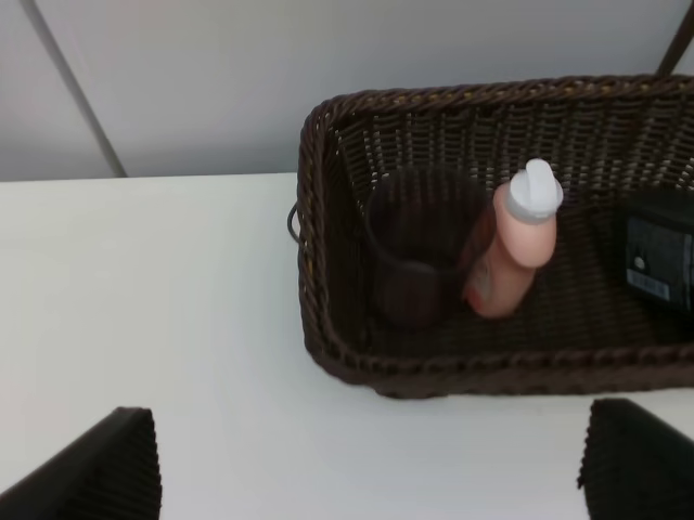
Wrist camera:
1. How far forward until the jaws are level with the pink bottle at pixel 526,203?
0.222 metres
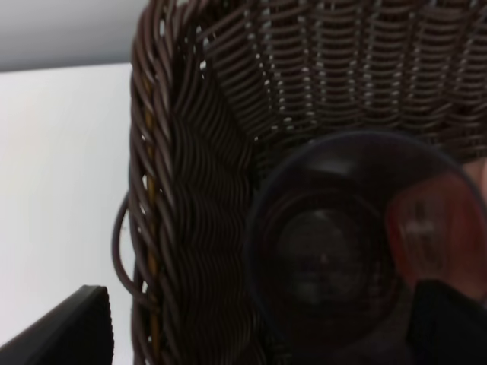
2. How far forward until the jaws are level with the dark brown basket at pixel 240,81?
0.095 metres
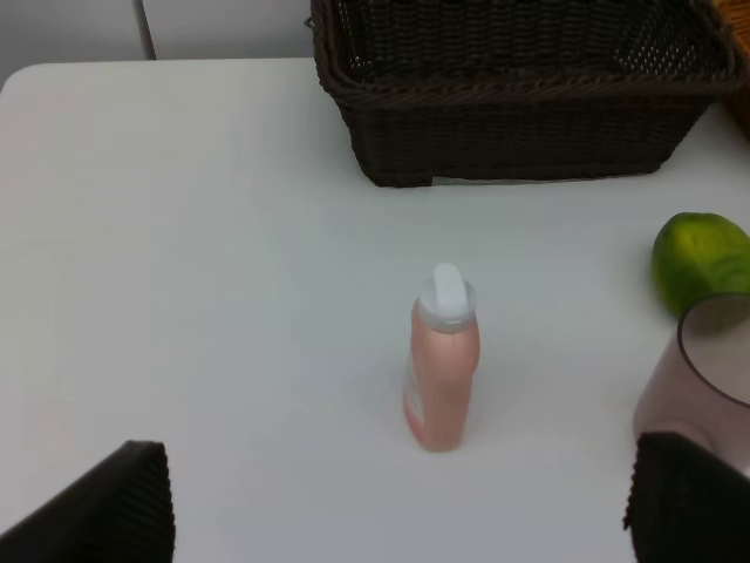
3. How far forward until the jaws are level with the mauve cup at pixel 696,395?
0.184 metres
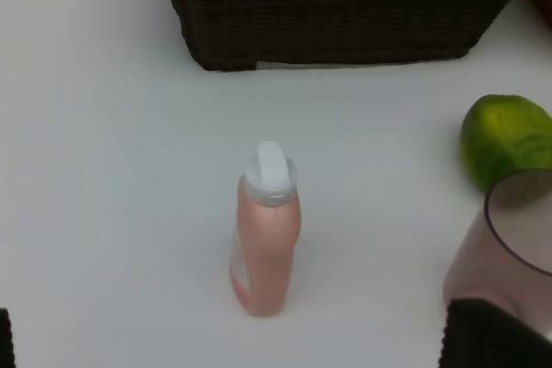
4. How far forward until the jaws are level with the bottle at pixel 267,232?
0.197 metres
